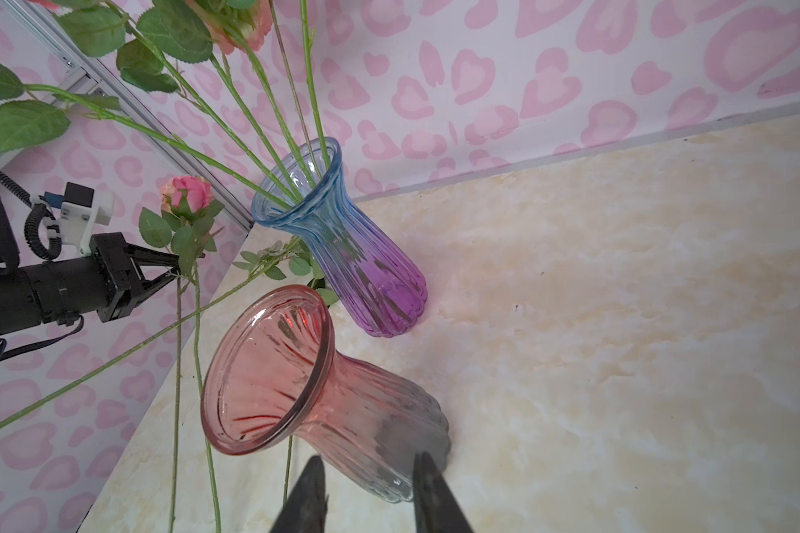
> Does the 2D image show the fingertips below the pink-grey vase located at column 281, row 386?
Yes
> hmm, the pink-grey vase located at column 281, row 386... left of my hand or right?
Left
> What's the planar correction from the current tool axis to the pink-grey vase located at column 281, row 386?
Left 6.0 cm / down 7.9 cm
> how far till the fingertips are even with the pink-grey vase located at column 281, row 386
Approximately 12.0 cm
